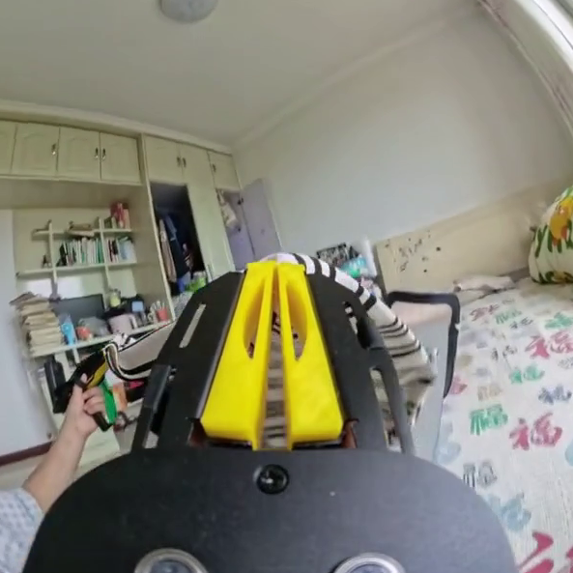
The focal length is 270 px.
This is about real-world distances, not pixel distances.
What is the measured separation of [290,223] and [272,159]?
85.5cm

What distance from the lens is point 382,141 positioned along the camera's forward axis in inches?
90.63

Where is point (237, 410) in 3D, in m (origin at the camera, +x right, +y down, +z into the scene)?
(-0.012, 0.031, 0.064)

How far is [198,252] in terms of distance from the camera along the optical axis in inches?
109.54

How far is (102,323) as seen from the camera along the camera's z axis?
80.72 inches

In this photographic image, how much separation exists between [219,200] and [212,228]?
47.2cm

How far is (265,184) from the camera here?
126.55 inches

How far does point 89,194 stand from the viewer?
214.1 cm

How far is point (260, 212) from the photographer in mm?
3301

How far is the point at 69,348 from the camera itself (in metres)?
1.626

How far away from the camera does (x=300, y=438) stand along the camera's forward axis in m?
0.060

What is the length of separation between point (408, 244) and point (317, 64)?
205.0 cm

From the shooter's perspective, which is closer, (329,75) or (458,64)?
(458,64)

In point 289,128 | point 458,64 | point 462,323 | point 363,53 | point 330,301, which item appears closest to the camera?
point 330,301

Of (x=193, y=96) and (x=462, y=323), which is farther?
(x=193, y=96)

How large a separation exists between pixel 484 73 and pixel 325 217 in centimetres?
217.4

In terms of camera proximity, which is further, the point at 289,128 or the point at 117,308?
the point at 289,128

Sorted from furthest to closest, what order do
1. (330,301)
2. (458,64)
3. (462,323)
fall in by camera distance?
(458,64) → (462,323) → (330,301)

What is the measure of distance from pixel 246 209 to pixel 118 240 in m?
1.641

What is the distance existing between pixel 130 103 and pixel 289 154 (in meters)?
1.842

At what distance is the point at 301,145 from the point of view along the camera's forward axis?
284.0 cm

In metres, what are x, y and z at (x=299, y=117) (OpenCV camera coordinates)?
(0.160, -1.978, 2.808)

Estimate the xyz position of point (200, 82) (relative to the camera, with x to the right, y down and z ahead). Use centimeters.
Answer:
(-82.7, -196.2, 208.7)
